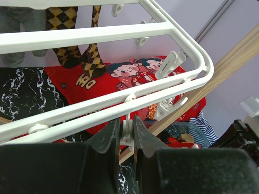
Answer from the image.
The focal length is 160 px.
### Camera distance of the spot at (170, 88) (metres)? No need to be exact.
Estimated at 0.15 metres.

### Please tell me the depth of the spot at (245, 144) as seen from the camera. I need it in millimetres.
The camera is 270 millimetres from the spot at (245, 144).

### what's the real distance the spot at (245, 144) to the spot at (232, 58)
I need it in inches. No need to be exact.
roughly 7 inches

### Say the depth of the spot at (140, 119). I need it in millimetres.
Its depth is about 127 millimetres.

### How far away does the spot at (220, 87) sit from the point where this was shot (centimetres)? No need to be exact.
83 centimetres from the camera.

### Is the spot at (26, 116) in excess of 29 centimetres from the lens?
Yes

